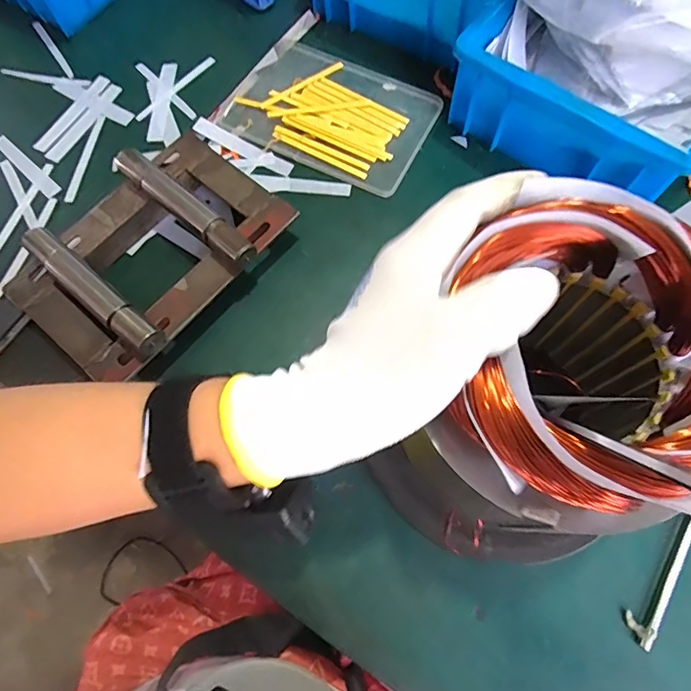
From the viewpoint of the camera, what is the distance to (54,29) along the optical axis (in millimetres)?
500

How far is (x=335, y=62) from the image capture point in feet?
1.525

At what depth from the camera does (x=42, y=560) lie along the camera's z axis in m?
1.064

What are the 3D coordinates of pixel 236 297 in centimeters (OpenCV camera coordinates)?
(-8.9, -4.0, 39.2)

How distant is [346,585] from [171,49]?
51.5 cm

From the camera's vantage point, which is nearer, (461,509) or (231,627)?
(461,509)

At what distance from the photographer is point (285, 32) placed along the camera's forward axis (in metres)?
0.478

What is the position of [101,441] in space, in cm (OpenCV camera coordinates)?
(-11.6, 4.6, 22.9)

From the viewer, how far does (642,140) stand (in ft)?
1.127

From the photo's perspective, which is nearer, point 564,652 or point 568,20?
point 564,652

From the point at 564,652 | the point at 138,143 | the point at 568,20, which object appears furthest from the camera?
the point at 138,143

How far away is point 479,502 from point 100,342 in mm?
293

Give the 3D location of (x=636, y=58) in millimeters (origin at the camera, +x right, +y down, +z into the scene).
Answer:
(214, -212, 353)

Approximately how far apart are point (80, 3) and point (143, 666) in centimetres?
63.9

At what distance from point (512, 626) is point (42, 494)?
28.6 centimetres

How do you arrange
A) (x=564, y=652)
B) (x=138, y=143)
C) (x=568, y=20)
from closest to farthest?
(x=564, y=652) < (x=568, y=20) < (x=138, y=143)

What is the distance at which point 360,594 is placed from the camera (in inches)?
12.70

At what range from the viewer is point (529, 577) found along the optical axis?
0.313 meters

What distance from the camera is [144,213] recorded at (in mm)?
402

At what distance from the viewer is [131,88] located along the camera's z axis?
1.534ft

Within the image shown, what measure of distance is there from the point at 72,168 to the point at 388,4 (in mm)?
323

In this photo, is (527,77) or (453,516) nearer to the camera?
(453,516)

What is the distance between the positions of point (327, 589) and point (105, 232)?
0.321 meters
